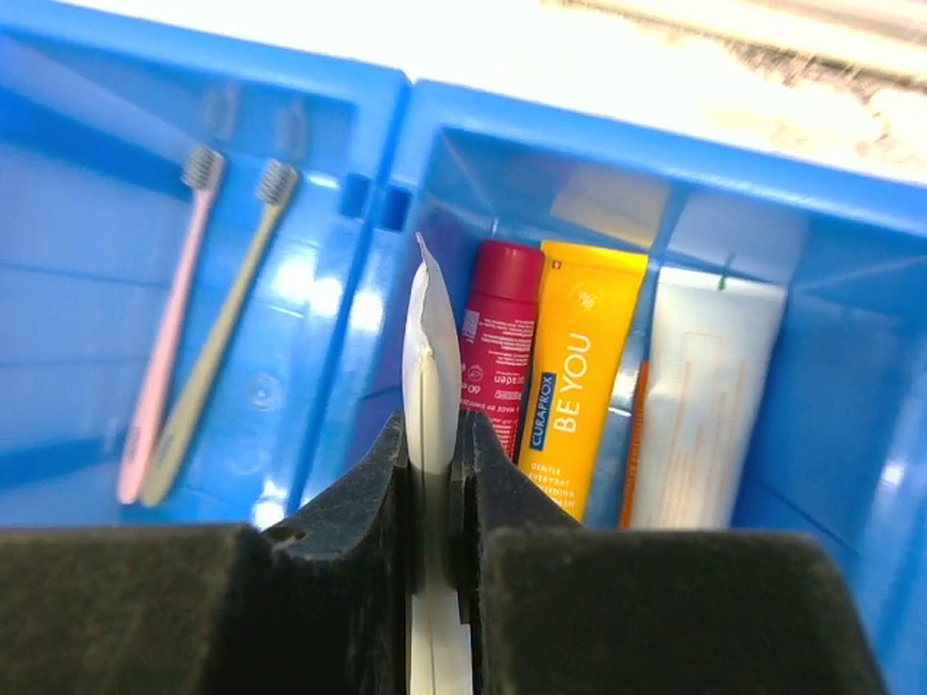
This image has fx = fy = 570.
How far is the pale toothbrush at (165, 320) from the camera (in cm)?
28.3
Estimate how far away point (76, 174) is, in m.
0.220
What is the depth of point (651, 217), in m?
0.184
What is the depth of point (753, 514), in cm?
20.1
